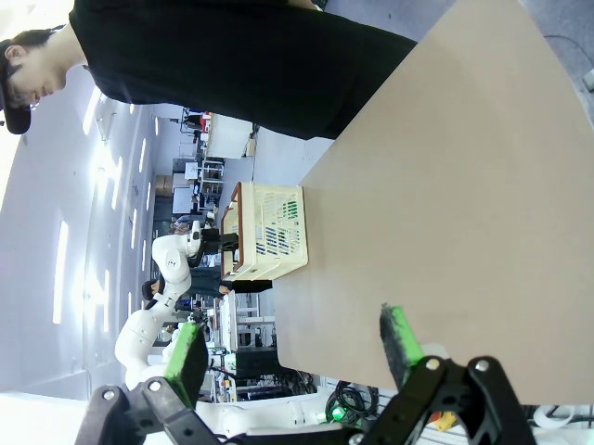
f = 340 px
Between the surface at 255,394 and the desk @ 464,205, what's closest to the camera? the desk @ 464,205
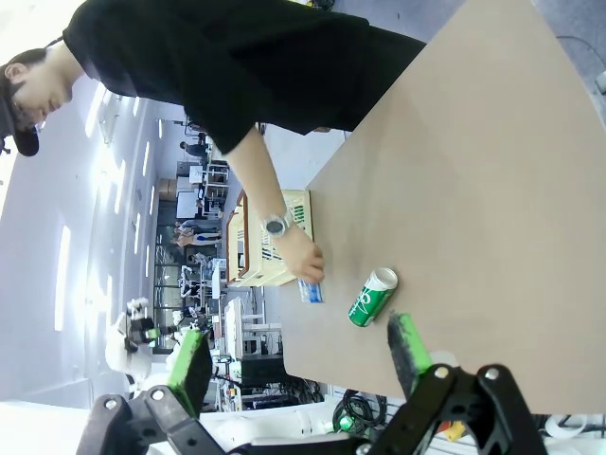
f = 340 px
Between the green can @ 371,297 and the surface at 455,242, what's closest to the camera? the surface at 455,242
